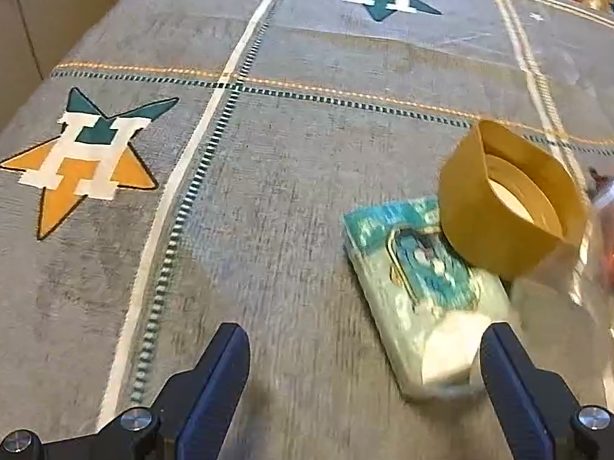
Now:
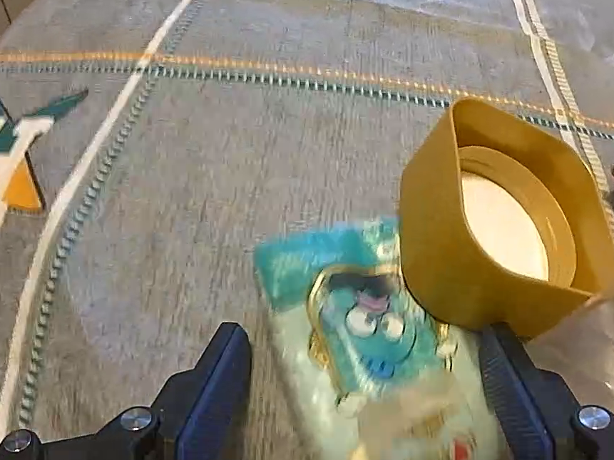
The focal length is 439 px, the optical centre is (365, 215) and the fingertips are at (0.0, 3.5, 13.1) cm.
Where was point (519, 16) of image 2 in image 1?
[517, 55]
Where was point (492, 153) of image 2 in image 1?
[499, 161]
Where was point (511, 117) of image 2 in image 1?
[514, 134]
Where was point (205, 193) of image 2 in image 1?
[293, 180]
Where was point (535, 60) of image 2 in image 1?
[529, 92]
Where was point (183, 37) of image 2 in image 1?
[254, 61]
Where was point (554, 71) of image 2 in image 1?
[545, 100]
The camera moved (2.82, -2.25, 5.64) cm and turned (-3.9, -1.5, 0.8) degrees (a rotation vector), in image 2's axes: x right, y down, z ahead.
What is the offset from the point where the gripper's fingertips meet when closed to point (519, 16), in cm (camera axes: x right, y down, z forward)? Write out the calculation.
Match in image 1: (517, 55)
Lens distortion: too large to triangulate
Estimated depth ≈ 25.0 cm
Right of the camera ≈ 10.0 cm
Down from the camera ≈ -12.9 cm
From the fingertips = (right, down, depth) - fingertips = (10.0, -12.9, 25.0) - (0.0, 3.5, 13.1) = (10.0, -16.4, 11.9) cm
Would closing now pinch that exact spot? no
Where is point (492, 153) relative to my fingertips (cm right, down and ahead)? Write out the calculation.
Match in image 1: (499, 161)
Lens distortion: too large to triangulate
Estimated depth ≈ 14.9 cm
Right of the camera ≈ 4.5 cm
Down from the camera ≈ -2.2 cm
From the fingertips = (right, down, depth) - fingertips = (4.5, -2.2, 14.9) - (0.0, 3.5, 13.1) = (4.5, -5.7, 1.8) cm
Would closing now pinch that exact spot? no
